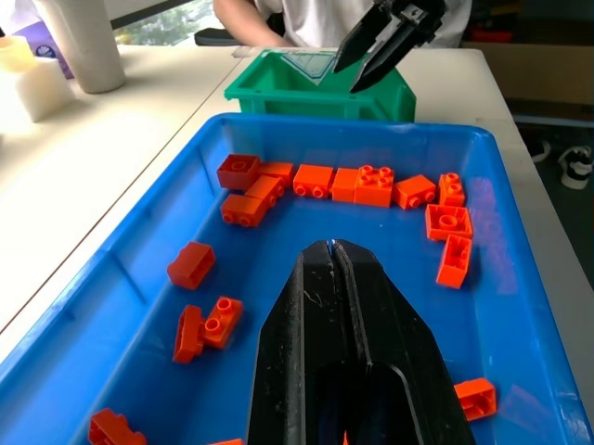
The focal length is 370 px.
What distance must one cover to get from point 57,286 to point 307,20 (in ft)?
2.308

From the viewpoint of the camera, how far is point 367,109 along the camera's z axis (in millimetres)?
298

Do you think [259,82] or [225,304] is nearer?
[225,304]

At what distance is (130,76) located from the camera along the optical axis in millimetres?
595

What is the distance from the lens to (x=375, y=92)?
39.0 centimetres

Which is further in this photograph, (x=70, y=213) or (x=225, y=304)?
(x=70, y=213)

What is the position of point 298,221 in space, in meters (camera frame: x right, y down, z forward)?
(0.003, -0.003, 0.293)

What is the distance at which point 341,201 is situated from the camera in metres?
0.305

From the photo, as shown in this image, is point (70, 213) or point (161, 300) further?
point (70, 213)

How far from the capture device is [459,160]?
293 mm

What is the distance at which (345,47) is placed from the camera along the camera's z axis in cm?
35.4

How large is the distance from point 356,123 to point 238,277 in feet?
0.502

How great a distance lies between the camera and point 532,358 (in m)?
0.148

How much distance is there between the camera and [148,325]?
22.8cm

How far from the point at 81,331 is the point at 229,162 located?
0.185 m

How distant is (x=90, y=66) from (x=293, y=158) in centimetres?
39.0

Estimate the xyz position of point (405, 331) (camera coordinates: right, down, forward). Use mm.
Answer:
(19, 18, 63)
